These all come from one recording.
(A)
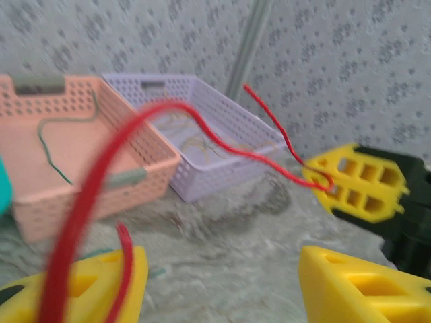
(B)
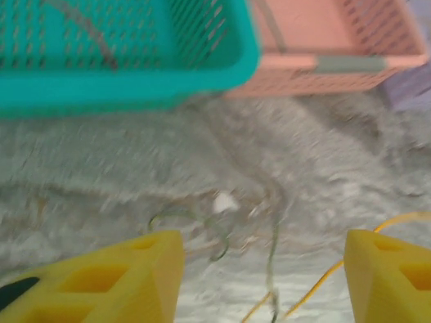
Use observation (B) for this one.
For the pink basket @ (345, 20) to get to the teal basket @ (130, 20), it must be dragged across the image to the left.
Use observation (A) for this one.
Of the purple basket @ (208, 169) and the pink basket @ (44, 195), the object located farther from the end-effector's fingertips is the purple basket.
